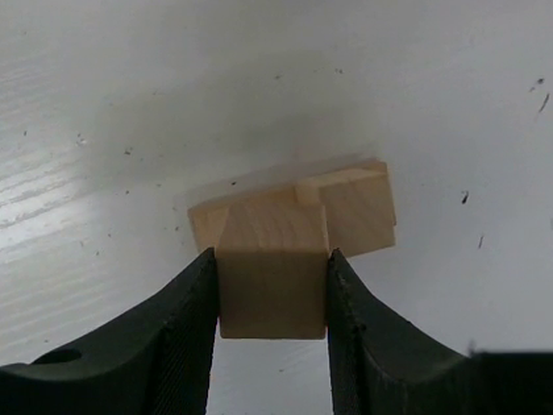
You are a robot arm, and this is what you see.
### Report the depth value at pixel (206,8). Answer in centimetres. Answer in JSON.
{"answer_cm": 21.4}

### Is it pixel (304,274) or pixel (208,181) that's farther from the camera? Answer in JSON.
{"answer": "pixel (208,181)"}

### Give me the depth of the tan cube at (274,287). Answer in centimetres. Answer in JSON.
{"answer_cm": 13.3}

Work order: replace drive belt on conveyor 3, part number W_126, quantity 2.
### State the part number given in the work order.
The part number is W_126.

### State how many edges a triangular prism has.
A triangular prism has nine edges.

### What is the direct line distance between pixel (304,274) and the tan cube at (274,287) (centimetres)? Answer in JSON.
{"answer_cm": 0.8}

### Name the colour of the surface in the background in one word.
White

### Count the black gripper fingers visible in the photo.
There are two black gripper fingers.

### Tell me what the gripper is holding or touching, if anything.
A wooden block

